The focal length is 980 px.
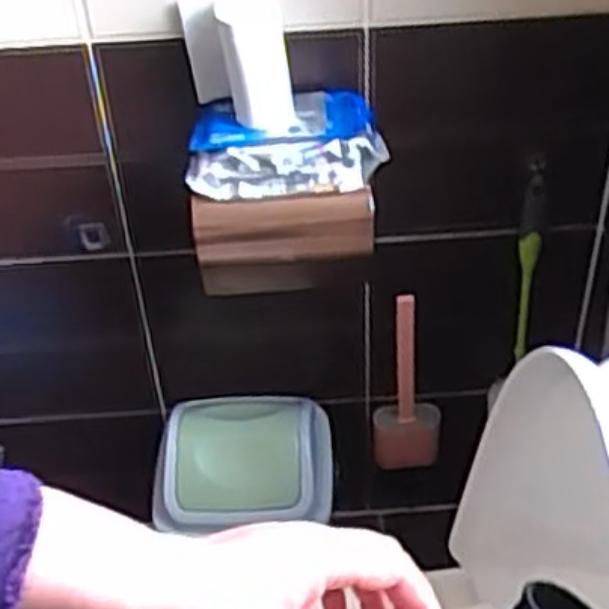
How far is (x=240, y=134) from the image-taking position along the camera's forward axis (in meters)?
1.048

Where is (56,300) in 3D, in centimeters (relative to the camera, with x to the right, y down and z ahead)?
(-33.0, -0.6, 131.4)

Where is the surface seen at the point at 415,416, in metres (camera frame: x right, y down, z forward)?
(0.162, 0.163, 1.447)

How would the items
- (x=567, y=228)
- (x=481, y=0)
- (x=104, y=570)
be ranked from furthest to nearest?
(x=567, y=228), (x=481, y=0), (x=104, y=570)

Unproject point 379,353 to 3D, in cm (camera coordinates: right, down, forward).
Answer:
(10.4, 6.6, 136.7)

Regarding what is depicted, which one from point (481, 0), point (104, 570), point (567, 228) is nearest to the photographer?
point (104, 570)

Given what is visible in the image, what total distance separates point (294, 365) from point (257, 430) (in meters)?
0.137

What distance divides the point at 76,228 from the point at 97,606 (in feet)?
2.821

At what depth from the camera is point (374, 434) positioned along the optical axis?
58.26 inches

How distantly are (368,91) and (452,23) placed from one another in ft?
0.403

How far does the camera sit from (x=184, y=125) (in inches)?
45.25

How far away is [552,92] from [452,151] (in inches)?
5.41

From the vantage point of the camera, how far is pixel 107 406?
1.426 meters

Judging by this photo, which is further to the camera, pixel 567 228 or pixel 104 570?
pixel 567 228

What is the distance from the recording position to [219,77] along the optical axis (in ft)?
3.521

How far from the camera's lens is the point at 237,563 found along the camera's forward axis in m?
0.451

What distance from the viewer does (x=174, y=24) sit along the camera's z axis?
102.8cm

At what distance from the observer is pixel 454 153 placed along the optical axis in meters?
1.186

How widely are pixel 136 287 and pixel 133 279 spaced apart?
13 mm

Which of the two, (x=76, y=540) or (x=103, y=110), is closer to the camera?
(x=76, y=540)

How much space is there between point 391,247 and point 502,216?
14.6cm

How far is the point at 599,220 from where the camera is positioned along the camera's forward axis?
3.884 ft

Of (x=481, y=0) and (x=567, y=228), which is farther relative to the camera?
(x=567, y=228)
